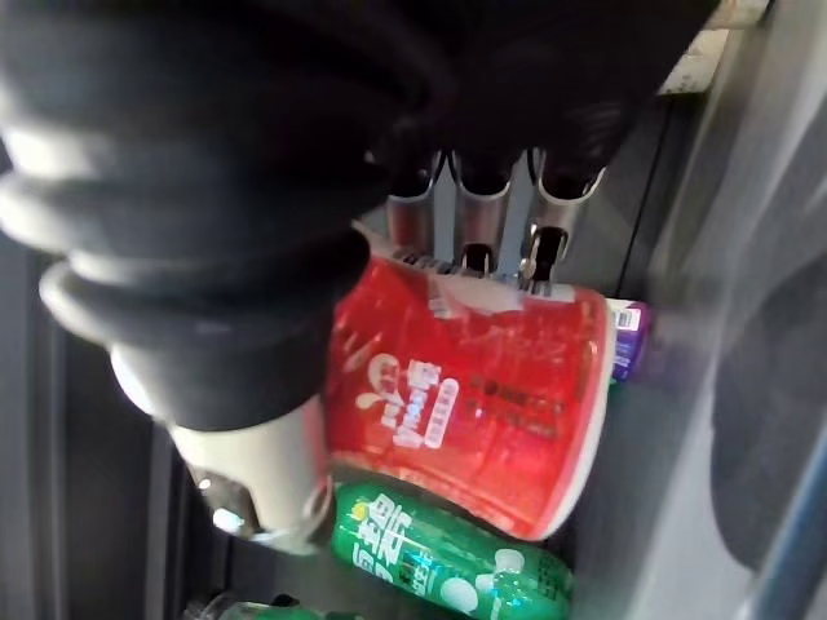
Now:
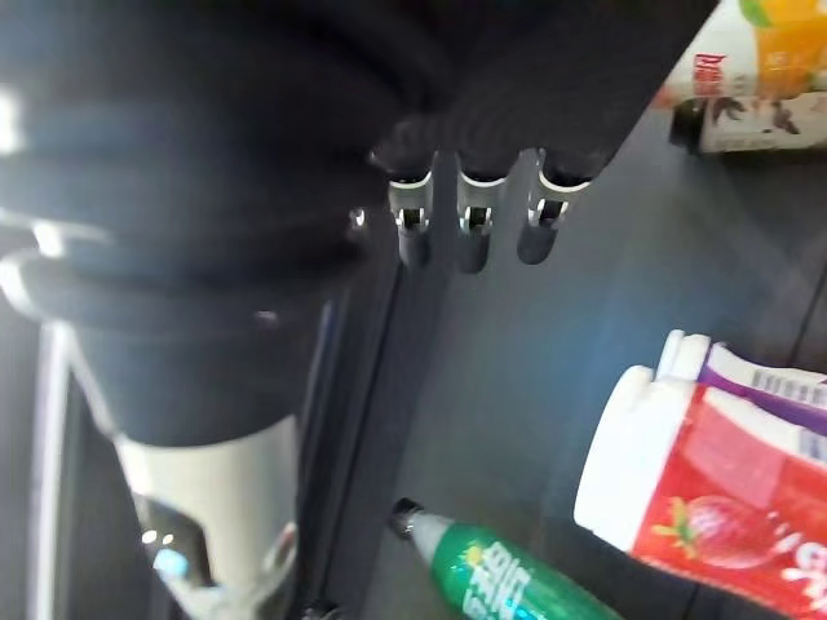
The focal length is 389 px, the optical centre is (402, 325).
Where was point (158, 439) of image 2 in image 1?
on the gripper
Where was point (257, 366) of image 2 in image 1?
on the gripper
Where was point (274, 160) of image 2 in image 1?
on the gripper
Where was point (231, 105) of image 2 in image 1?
on the gripper
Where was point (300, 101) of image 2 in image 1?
on the gripper
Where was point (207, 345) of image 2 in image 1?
on the gripper
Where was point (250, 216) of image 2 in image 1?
on the gripper
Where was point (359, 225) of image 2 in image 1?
on the gripper
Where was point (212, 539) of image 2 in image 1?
on the gripper
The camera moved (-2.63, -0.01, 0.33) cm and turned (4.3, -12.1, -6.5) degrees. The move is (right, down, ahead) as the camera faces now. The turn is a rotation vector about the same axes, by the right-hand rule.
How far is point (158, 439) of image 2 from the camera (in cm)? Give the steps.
Match in image 1: it moves with the camera, so can't triangulate
Depth ~ 6.6 cm
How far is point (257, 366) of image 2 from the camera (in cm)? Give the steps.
Match in image 1: it moves with the camera, so can't triangulate
Depth ~ 6.4 cm
